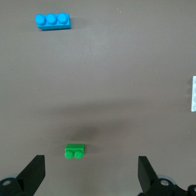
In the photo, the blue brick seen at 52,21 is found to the left of the gripper.
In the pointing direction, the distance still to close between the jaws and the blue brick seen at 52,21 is 30.7 centimeters.
